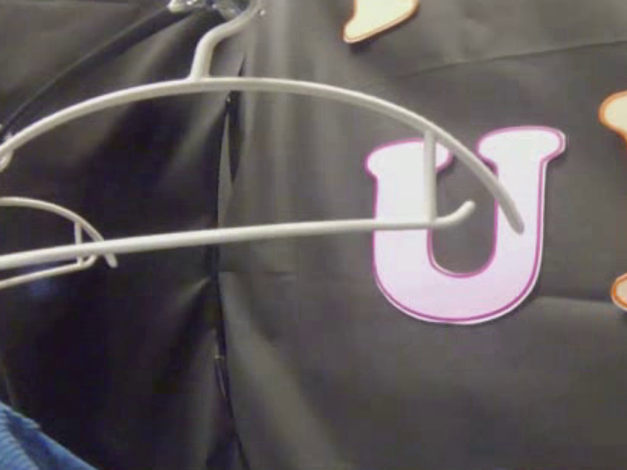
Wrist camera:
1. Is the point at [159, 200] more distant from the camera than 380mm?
Yes
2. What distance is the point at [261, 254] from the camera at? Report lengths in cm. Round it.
Around 94cm.
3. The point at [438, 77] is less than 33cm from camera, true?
No
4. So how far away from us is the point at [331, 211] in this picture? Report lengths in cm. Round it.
The depth is 85cm.
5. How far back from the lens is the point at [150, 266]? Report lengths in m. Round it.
0.89m.
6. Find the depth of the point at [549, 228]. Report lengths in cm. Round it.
The camera is 57cm from the point at [549, 228].
